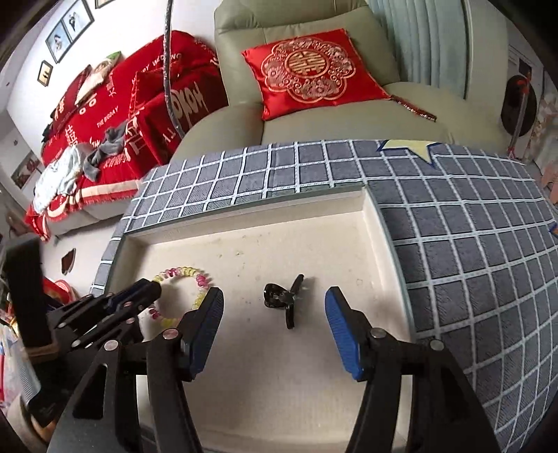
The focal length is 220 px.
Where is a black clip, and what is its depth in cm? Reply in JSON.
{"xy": [276, 296], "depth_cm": 16.1}
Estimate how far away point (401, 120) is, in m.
0.408
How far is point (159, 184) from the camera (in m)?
0.336
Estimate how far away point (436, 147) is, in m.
0.225
